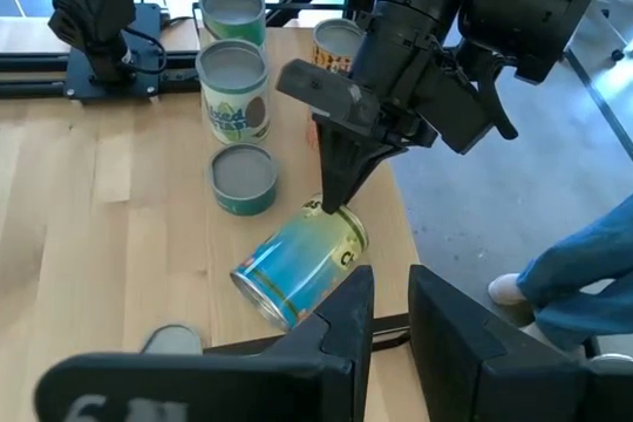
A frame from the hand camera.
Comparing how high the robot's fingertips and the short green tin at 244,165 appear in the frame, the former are lower.
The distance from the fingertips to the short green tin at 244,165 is 11.2 inches.
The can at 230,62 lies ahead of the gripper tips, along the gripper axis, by 11.0 inches.
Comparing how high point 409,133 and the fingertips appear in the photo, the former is higher.
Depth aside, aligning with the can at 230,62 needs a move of 4.9 inches to the left and 2.7 inches up.
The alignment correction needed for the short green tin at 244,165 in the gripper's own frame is 4.5 inches to the left and 1.0 inches down.
